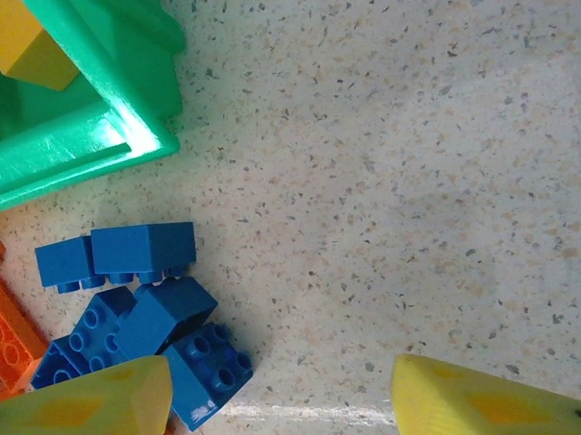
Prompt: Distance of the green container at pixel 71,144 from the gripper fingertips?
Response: 121 mm from the fingertips.

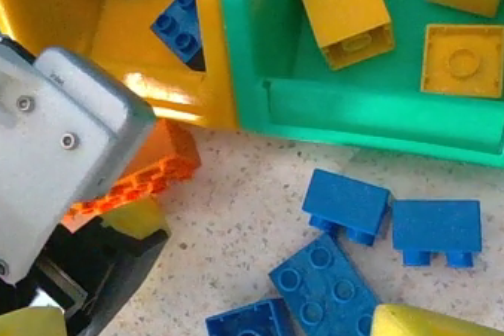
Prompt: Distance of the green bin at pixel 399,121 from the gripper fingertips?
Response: 155 mm from the fingertips.

